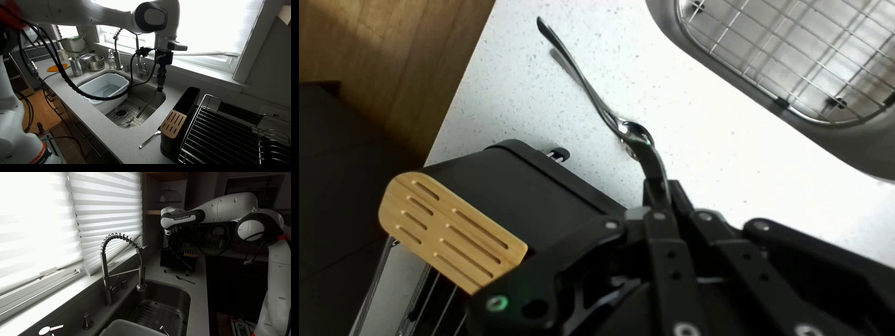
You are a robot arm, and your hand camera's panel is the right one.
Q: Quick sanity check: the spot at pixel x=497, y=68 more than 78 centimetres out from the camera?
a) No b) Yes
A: a
